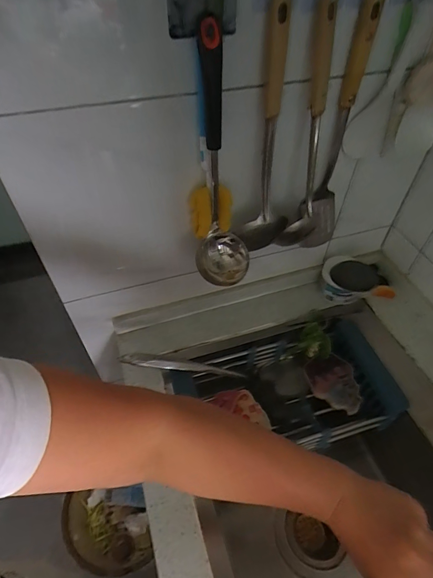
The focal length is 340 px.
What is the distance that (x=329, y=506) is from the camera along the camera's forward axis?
0.321 meters

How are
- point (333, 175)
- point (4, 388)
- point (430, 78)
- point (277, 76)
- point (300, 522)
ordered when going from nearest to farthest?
point (4, 388)
point (277, 76)
point (430, 78)
point (333, 175)
point (300, 522)

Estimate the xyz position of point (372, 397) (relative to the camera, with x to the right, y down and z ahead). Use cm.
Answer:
(28.1, 19.5, 62.1)

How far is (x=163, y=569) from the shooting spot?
435mm

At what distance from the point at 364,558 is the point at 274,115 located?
476 millimetres

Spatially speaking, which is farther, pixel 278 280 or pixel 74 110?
pixel 278 280

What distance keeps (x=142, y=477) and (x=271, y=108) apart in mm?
428

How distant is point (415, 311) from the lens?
70.3 cm

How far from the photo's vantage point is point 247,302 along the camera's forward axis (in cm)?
72.9

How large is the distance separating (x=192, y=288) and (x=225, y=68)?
375mm

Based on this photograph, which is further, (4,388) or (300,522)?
(300,522)

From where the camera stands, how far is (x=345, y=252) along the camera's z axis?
75.2cm

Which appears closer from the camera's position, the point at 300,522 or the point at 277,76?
the point at 277,76

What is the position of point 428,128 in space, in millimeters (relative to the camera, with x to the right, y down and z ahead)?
(333, -252, 542)

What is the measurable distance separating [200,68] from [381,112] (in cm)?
29.3

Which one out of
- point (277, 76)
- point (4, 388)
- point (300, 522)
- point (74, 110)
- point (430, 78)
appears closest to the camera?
point (4, 388)

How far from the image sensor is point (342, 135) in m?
0.520

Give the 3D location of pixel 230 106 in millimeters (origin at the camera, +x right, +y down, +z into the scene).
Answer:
(17, -222, 420)

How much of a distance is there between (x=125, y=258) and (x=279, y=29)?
0.381m

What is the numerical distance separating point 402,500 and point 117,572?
0.801m

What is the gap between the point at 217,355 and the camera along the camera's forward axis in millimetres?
651

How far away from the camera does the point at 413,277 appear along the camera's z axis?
72.0 centimetres

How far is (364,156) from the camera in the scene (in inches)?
22.38
